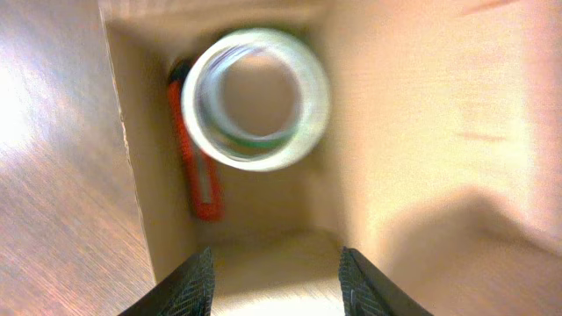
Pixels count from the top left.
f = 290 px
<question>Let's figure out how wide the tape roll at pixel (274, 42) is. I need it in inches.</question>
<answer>approximately 4 in</answer>
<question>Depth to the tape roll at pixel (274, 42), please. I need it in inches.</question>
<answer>approximately 8 in</answer>
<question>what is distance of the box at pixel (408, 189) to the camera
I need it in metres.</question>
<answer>approximately 0.20 m</answer>
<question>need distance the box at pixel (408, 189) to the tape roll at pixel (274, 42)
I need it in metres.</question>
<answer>approximately 0.14 m</answer>
